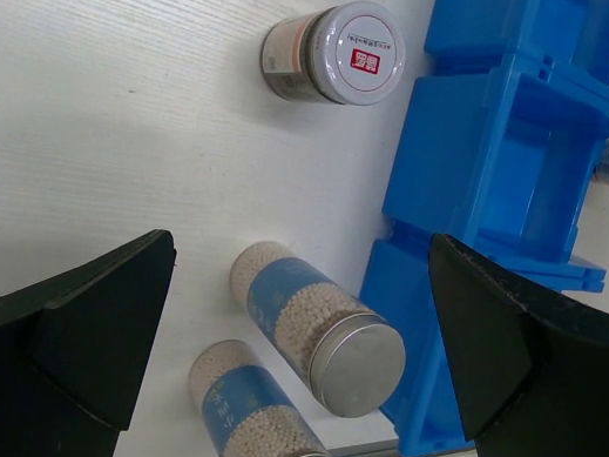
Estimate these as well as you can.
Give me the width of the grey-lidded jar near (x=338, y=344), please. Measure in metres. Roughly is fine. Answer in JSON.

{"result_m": 0.05}

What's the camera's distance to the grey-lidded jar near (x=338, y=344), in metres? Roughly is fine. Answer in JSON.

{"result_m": 0.24}

